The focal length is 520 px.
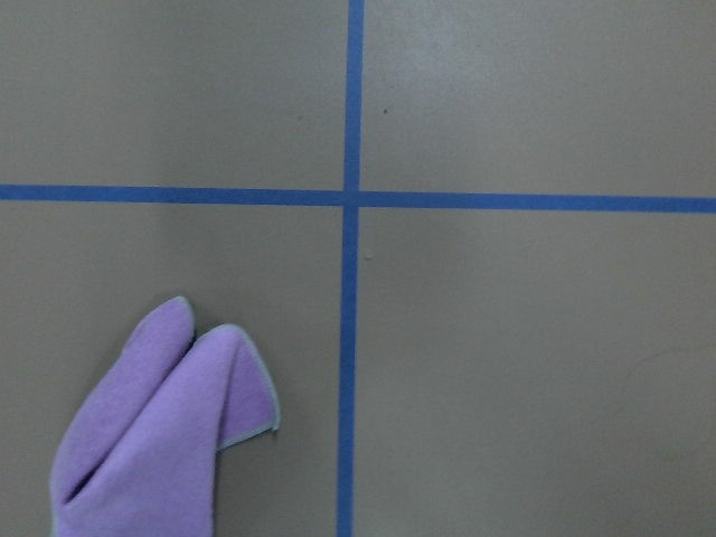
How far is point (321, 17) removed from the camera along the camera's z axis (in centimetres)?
33.3

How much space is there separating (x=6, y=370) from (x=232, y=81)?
235 millimetres

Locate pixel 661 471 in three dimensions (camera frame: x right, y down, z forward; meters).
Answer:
(0.189, 0.128, 0.322)

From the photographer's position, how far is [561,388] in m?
0.324

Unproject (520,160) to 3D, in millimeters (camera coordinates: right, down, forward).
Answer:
(103, -68, 329)

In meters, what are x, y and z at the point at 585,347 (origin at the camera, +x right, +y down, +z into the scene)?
(0.142, 0.051, 0.325)

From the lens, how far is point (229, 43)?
0.333 m

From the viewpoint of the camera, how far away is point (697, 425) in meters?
0.323

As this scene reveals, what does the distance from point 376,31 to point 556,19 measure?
11.6cm

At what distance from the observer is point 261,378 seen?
32.2 centimetres

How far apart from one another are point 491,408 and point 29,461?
294mm

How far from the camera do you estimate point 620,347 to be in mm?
325

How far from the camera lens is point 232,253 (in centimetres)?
32.9

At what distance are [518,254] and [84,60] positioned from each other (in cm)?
30.6

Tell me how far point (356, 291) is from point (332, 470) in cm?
11.3

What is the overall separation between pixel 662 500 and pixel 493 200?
215mm

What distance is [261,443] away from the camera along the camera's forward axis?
0.325 meters

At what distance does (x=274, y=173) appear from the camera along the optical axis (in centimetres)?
33.0

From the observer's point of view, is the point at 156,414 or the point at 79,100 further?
the point at 79,100

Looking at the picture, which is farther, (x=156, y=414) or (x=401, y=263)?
(x=401, y=263)

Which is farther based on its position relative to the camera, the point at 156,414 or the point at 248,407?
the point at 248,407
